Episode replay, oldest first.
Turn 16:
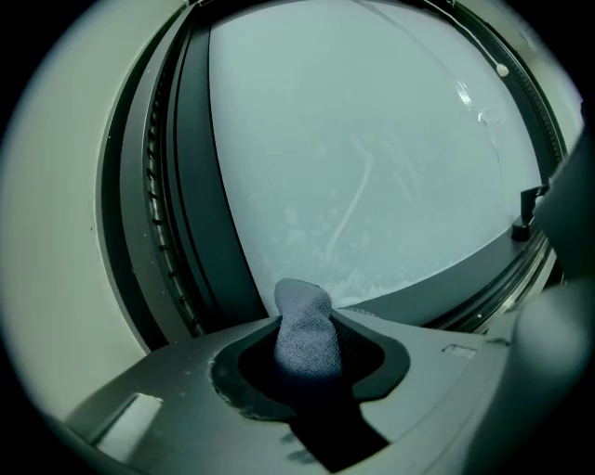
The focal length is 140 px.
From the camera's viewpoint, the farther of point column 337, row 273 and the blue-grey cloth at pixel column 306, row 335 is point column 337, row 273.
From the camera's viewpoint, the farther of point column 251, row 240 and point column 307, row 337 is point column 251, row 240.
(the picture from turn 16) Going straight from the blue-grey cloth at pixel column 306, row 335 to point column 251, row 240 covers 9.4 cm.
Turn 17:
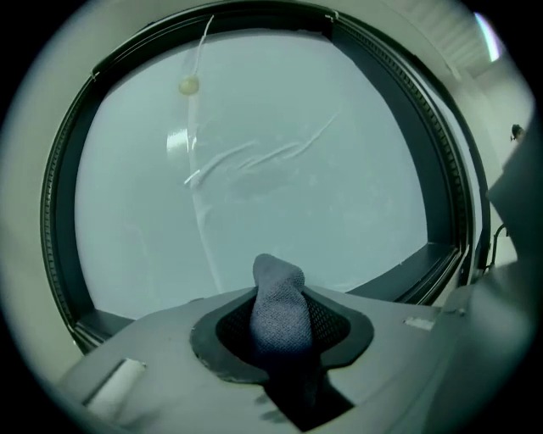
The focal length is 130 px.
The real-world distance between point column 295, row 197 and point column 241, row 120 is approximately 12.1 cm.
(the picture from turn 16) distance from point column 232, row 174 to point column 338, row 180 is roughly 10.2 cm
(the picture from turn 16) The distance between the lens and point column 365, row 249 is 12.3 cm.
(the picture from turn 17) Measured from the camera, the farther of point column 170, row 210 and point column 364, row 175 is point column 364, row 175.
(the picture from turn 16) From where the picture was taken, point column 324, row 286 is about 13.2 cm away.
